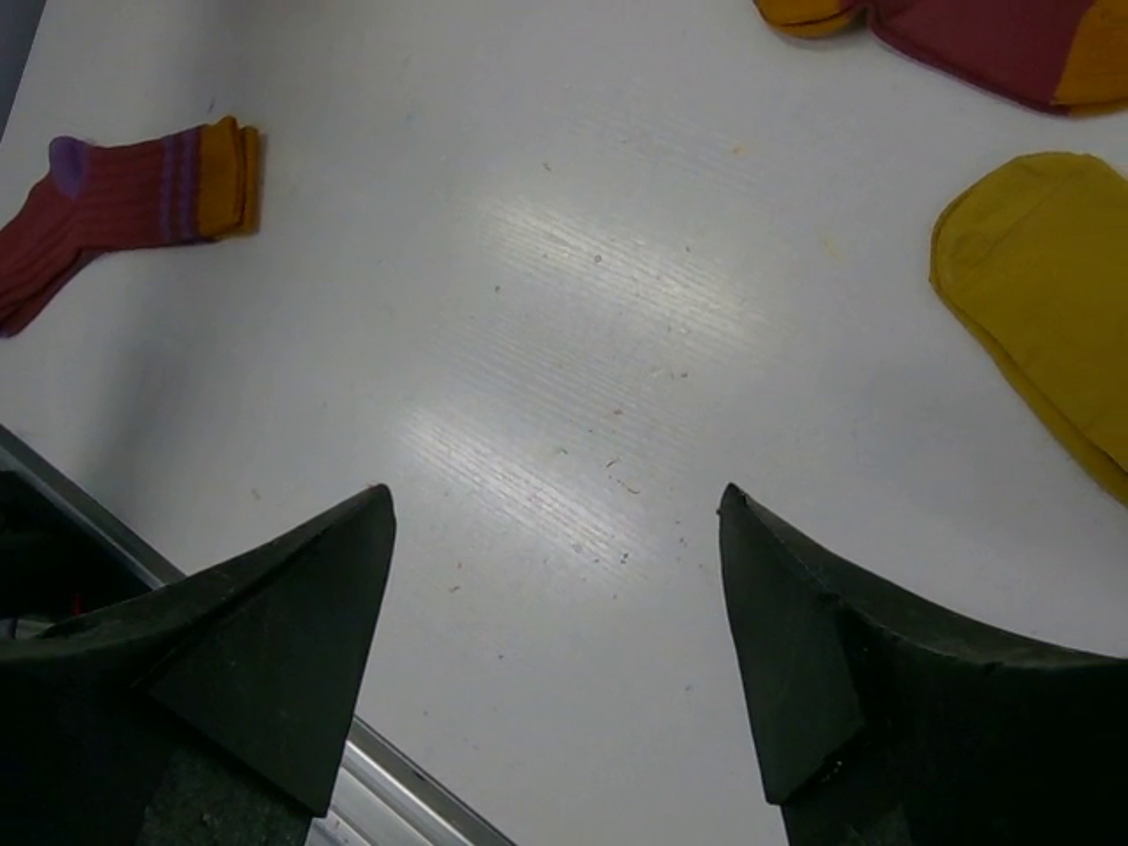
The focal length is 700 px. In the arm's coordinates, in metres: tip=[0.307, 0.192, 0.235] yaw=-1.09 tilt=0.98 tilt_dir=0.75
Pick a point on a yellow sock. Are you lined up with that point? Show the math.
Yellow sock: at (1031, 245)
Spot straight below the gripper: (734, 475)
Gap right in the image: about 0.133 m
Gap up in the image: about 0.104 m
Image right, in the arm's axes = (cos(yaw), sin(yaw)) = (cos(-1.09), sin(-1.09)) = (0.462, -0.887)
Image up, in the arm's axes = (-sin(yaw), cos(yaw)) = (0.887, 0.462)
Move = gap right * image right + gap up * image up = 0.133 * (0.462, -0.887) + 0.104 * (0.887, 0.462) = (0.154, -0.070) m
New position = tip + move = (0.307, 0.192) + (0.154, -0.070) = (0.461, 0.122) m
Length of the move = sqrt(0.154^2 + (-0.070)^2) = 0.169 m
Lined up (within 0.02 m)? 0.169 >= 0.02, so no
